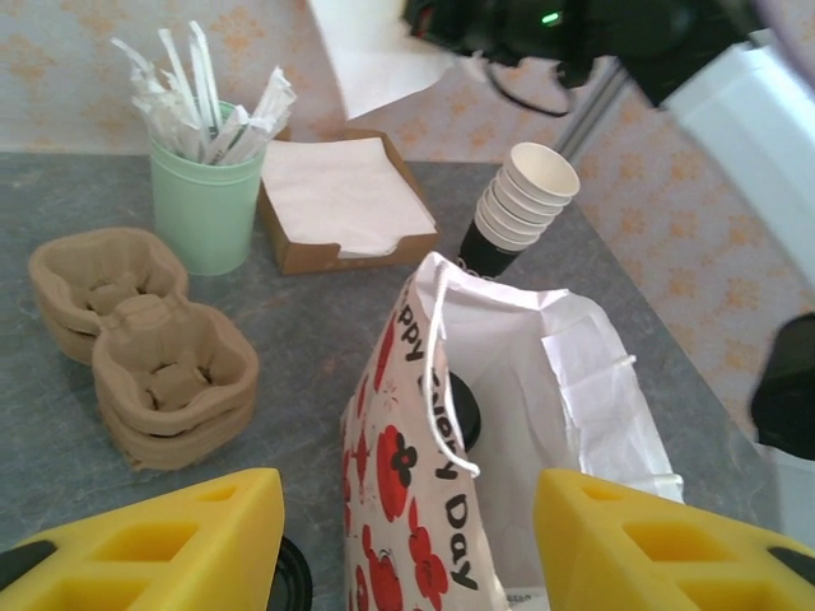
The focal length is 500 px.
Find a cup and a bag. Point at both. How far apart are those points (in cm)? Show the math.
Cup: pixel (201, 203), depth ≈ 47.7 cm
Bag: pixel (544, 363), depth ≈ 36.6 cm
Offset across the image ≈ 32.7 cm
Depth offset = 47.7 - 36.6 = 11.1 cm
Straight-line distance = sqrt(offset across the image^2 + depth offset^2) = sqrt(32.7^2 + 11.1^2) = 34.5 cm
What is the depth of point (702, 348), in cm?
80.3
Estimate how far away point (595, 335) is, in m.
0.34
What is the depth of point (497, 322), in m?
0.38
